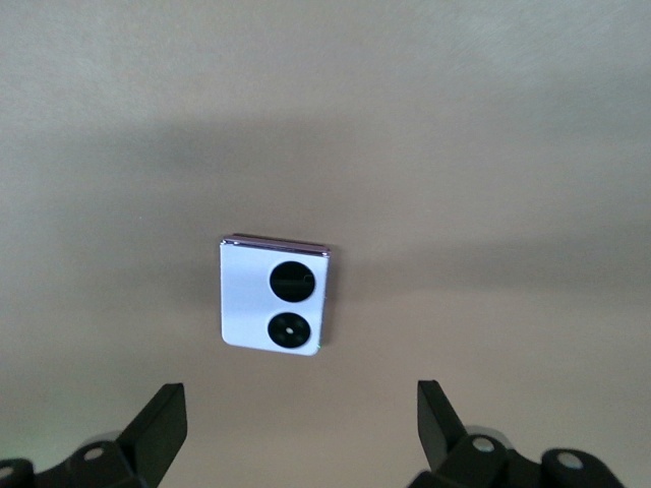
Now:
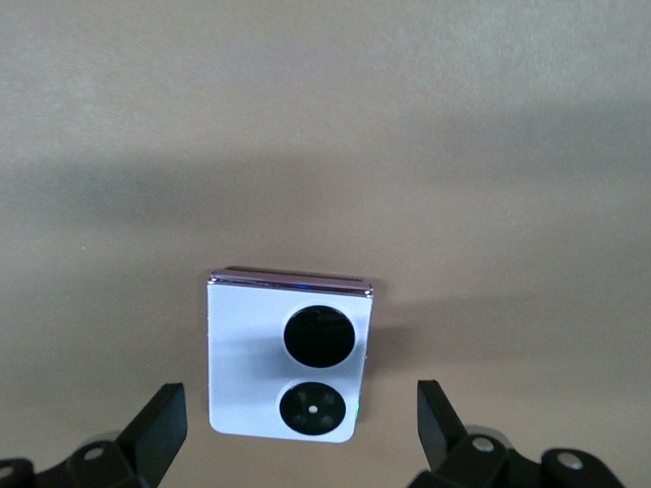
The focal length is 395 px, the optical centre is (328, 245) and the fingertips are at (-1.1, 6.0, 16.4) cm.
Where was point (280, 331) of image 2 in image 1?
[267, 277]
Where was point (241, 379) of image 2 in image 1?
[242, 308]
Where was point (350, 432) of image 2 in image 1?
[315, 348]
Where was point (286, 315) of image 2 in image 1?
[271, 267]
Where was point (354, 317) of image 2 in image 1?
[315, 270]
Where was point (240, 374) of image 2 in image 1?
[241, 304]
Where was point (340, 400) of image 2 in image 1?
[307, 325]
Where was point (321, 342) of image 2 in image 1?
[294, 285]
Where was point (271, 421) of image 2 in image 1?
[261, 337]
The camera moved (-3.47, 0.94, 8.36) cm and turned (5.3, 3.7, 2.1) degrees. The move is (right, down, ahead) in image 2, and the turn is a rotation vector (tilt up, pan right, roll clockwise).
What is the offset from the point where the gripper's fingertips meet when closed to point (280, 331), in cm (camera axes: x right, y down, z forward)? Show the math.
In image 1: (267, 277)
Lens distortion: small
Without the rotation = (267, 277) rotated by (-5.3, -3.7, -2.1) degrees = (242, 318)
Shift in x = 242 - 280 = -38 px
Pixels from centre = 242 - 328 = -86 px
Depth = (focal length * move right - pixels from centre * move ahead) / shift = (395 * (-3.47) - (-86) * 8.36) / (-38) = (-1370.65 - (-718.96)) / (-38) = -651.69 / (-38) = 17.1 cm
Right of the camera = (x - centre x) * depth / focal length = (280 - 328) * 17.1 / 395 = -2.1 cm
Down from the camera = (y - centre y) * depth / focal length = (331 - 245) * 17.1 / 395 = 3.7 cm
From the fingertips = (right, down, depth) - fingertips = (-2.1, 3.7, 17.1) - (-1.1, 6.0, 16.4) = (-1.0, -2.3, 0.7) cm
Would the fingertips close on that exact spot? no
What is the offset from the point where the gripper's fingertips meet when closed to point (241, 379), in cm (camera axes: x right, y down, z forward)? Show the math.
In image 1: (242, 308)
Lens distortion: small
Without the rotation = (242, 308) rotated by (-5.3, -3.7, -2.1) degrees = (216, 351)
Shift in y = 351 - 379 = -28 px
Pixels from centre = 351 - 245 = 106 px
Depth = (focal length * move down - pixels from centre * move ahead) / shift = (395 * 0.94 - 106 * 8.36) / (-28) = (371.3 - 886.16) / (-28) = -514.86 / (-28) = 18.4 cm
Right of the camera = (x - centre x) * depth / focal length = (241 - 328) * 18.4 / 395 = -4.1 cm
Down from the camera = (y - centre y) * depth / focal length = (379 - 245) * 18.4 / 395 = 6.2 cm
From the fingertips = (right, down, depth) - fingertips = (-4.1, 6.2, 18.4) - (-1.1, 6.0, 16.4) = (-3.0, 0.2, 2.0) cm
Would the fingertips close on that exact spot? no
